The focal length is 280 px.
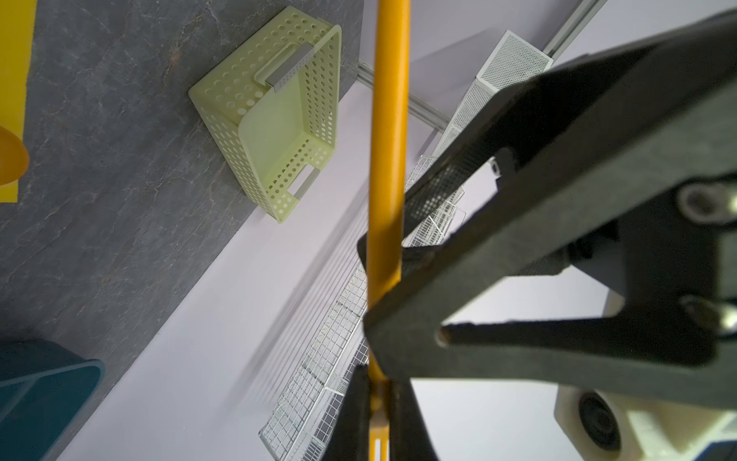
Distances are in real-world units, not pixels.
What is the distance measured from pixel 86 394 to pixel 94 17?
1.257 feet

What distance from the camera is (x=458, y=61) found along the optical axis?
61.9cm

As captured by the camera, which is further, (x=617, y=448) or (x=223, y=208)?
(x=223, y=208)

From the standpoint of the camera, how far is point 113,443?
51.8cm

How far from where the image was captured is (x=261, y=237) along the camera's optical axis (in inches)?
25.28

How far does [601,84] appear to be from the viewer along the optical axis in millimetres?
65

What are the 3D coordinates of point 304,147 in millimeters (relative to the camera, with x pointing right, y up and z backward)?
(-141, 176, -618)

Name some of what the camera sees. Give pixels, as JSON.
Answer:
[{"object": "pale green perforated basket", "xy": [267, 111]}]

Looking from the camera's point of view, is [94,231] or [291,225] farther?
[291,225]

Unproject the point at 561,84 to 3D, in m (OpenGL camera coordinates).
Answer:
(0.055, 0.039, -0.076)

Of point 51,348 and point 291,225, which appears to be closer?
point 51,348

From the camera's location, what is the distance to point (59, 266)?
0.982ft

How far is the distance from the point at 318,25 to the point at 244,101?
14.9 centimetres

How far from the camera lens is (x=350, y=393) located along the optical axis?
7.8 cm

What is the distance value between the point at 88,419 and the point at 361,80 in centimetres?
90.4

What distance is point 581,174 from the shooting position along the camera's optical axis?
4.2cm

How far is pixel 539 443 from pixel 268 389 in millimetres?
569

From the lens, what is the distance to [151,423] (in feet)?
1.748
